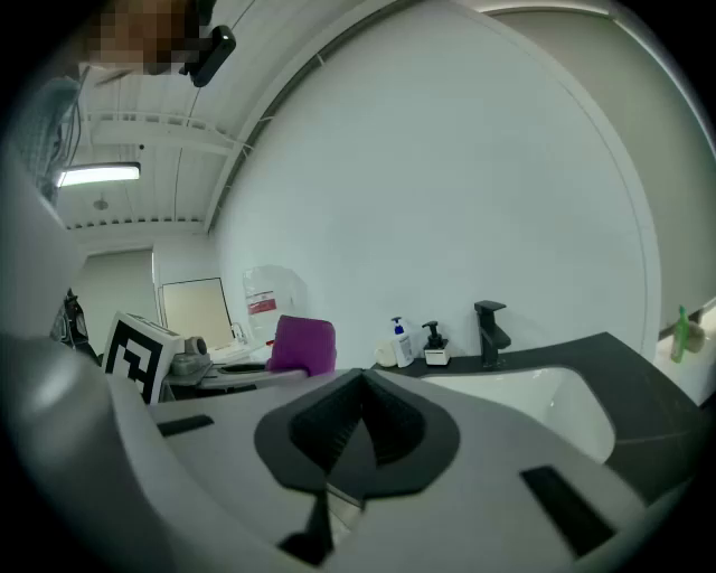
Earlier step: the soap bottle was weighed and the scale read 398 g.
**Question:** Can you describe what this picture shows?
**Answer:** A fisheye view past a gripper shows a white sink with a black faucet set in a dark countertop, two pump bottles beside it, a purple object to the left, and a plain white wall behind.

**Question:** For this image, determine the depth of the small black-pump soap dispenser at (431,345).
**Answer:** 52.3 cm

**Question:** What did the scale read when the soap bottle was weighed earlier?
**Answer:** 398 g

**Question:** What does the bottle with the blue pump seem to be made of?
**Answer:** It seems to be made of plastic.

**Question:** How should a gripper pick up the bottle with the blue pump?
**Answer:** Grip it gently around the body and keep it upright, without pressing down on the pump.

